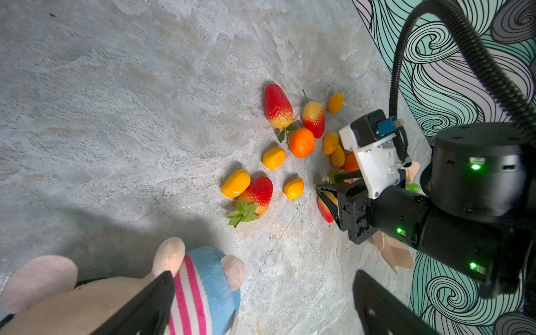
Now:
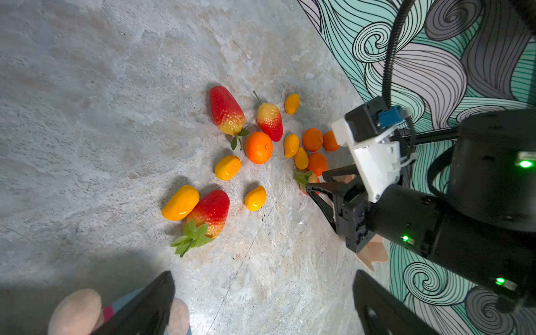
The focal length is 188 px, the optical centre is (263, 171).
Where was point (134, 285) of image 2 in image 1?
[197, 243]
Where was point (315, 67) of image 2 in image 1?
[361, 66]
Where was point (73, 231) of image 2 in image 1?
[160, 194]
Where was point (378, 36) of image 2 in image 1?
[433, 36]
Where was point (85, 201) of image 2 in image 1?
[169, 173]
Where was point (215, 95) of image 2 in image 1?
[270, 92]
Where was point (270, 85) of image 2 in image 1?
[316, 84]
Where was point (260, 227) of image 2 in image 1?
[294, 214]
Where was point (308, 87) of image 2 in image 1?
[352, 86]
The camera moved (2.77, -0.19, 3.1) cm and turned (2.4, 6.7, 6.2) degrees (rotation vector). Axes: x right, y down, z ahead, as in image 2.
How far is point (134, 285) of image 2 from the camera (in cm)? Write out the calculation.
Match in image 1: (197, 243)
Lens distortion: small, but non-square pixels can throw off triangulation
Depth by eye ≈ 17.8 cm
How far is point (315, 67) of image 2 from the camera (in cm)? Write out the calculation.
Match in image 1: (361, 66)
Lens distortion: small, but non-square pixels can throw off triangulation
Depth by eye ≈ 42.6 cm
